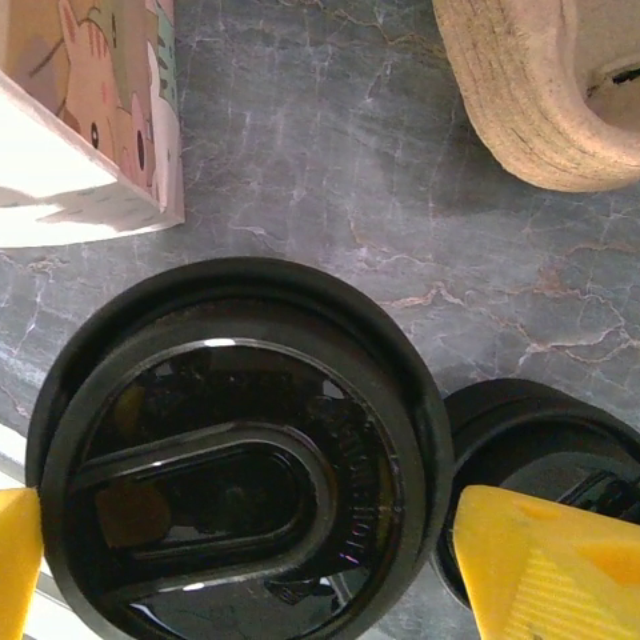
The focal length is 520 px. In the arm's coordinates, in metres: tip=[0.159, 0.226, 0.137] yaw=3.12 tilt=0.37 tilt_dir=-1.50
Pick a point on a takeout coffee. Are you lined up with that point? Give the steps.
Takeout coffee: at (235, 455)
Going straight down, the gripper lands at: (249, 501)
Gap right in the image: about -0.002 m
Gap up in the image: about 0.009 m
Image right, in the arm's axes = (cos(yaw), sin(yaw)) = (cos(3.12), sin(3.12)) = (-1.000, 0.022)
Image up, in the arm's axes = (-sin(yaw), cos(yaw)) = (-0.022, -1.000)
Move = gap right * image right + gap up * image up = -0.002 * (-1.000, 0.022) + 0.009 * (-0.022, -1.000) = (0.002, -0.009) m
New position = tip + move = (0.159, 0.226) + (0.002, -0.009) = (0.161, 0.217) m
Distance to move = sqrt(0.002^2 + (-0.009)^2) = 0.009 m
Lined up (within 0.02 m)? 0.009 < 0.02, so yes
